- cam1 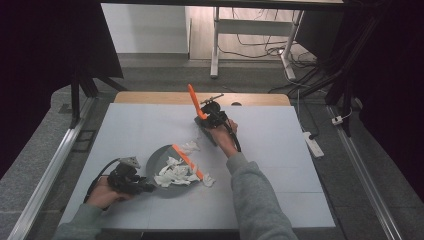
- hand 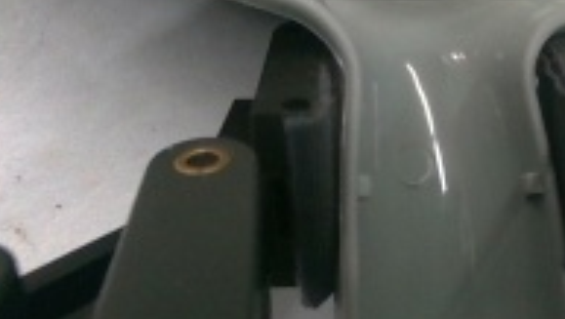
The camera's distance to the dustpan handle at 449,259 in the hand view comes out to three inches.
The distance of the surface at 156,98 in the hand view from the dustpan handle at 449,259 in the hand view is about two inches.
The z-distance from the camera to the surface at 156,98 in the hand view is four inches.
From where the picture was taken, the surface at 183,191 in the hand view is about three inches away.
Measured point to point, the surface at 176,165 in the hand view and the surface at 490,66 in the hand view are two inches apart.
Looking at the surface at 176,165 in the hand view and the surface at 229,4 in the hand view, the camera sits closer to the surface at 176,165 in the hand view.
